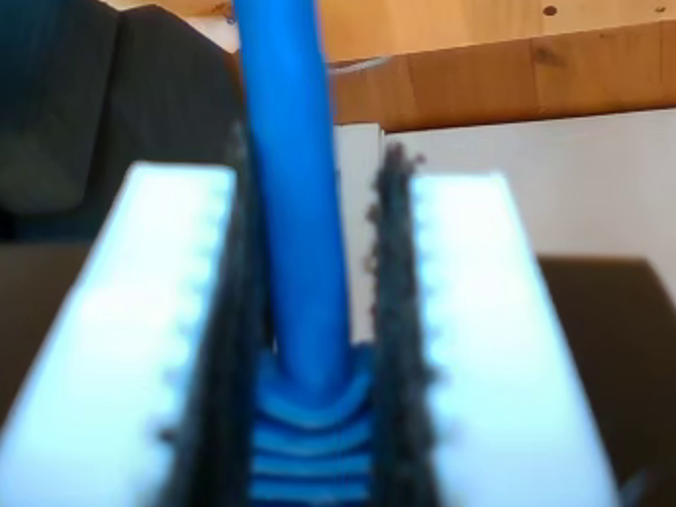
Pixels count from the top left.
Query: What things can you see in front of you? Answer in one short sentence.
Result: I can see a blue cable with a ribbed end, two white gripper fingers with dark pads, some wood and a white surface.
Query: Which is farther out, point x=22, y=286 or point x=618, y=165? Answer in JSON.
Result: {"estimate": "point x=618, y=165"}
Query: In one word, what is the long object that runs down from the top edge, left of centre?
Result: Cable
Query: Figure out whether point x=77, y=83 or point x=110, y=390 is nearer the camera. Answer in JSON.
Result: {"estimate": "point x=110, y=390"}
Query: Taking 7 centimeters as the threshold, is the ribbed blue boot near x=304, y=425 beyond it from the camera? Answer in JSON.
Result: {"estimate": true}
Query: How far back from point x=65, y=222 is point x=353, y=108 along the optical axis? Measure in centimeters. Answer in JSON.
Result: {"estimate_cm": 117.3}
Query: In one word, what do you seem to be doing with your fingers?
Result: Gripping
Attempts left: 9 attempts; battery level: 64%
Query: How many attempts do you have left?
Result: 9 attempts
